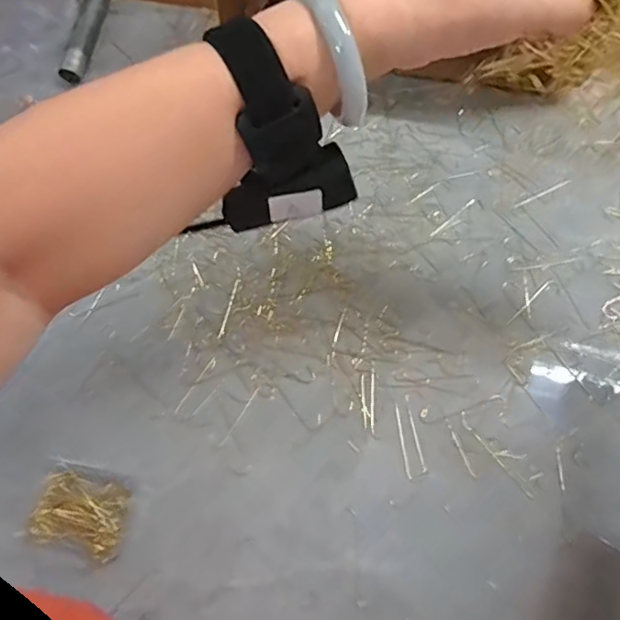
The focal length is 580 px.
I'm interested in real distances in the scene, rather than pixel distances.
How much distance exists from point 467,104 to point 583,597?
422 millimetres

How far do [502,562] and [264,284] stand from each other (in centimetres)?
27.1

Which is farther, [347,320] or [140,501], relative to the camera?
[347,320]

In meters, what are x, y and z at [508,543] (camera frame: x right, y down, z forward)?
(0.132, 0.155, 0.391)

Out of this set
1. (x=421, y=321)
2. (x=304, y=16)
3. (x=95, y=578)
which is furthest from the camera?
(x=421, y=321)

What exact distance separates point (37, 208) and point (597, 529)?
15.61 inches

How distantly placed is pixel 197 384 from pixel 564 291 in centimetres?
29.9

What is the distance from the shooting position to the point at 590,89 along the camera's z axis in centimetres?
54.9

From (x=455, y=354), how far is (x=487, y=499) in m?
0.108

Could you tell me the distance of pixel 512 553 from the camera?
38.8 centimetres

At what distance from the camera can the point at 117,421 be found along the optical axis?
17.59 inches

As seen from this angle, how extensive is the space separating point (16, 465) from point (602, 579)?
424 millimetres

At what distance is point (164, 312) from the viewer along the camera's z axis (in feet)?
1.595

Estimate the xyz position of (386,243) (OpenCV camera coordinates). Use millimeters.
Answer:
(65, -57, 497)

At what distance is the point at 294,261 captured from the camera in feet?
1.623

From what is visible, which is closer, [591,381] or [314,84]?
[314,84]

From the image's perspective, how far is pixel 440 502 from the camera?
0.399 metres

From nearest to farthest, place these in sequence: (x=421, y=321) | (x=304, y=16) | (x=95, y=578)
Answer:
(x=304, y=16) → (x=95, y=578) → (x=421, y=321)

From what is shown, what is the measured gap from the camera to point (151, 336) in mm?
477

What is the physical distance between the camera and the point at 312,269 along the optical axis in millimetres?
491

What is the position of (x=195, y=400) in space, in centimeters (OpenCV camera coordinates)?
(-8.9, 7.0, 45.1)

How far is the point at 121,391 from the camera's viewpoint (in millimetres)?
458

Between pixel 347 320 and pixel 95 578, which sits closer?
pixel 95 578
